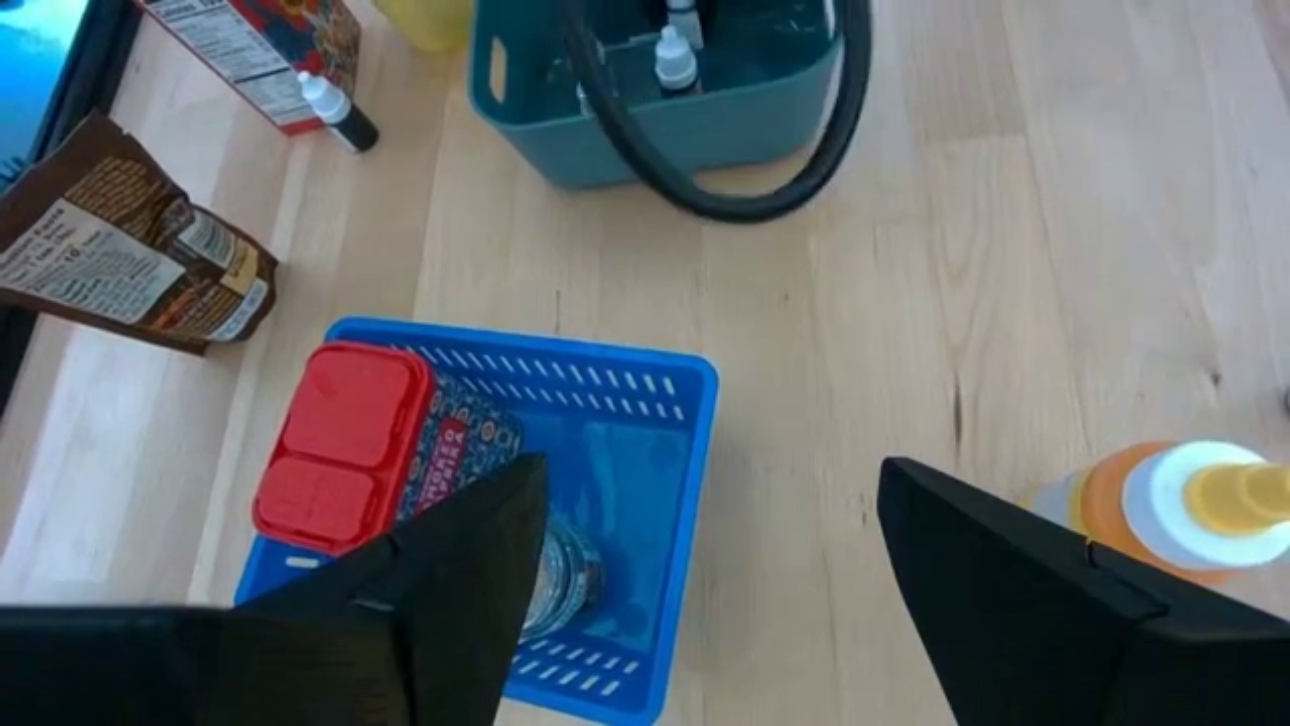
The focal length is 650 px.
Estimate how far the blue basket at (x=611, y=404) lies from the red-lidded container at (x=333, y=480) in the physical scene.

10.2 centimetres.

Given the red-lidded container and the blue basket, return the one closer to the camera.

The red-lidded container.

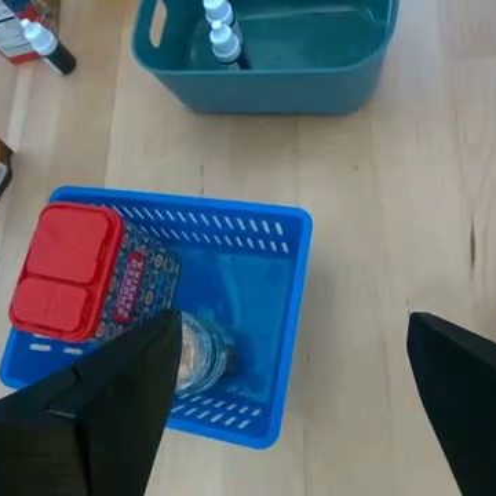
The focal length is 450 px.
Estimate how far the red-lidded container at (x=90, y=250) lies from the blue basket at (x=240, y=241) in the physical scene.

8.8 centimetres.

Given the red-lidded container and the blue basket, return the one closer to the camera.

The red-lidded container.

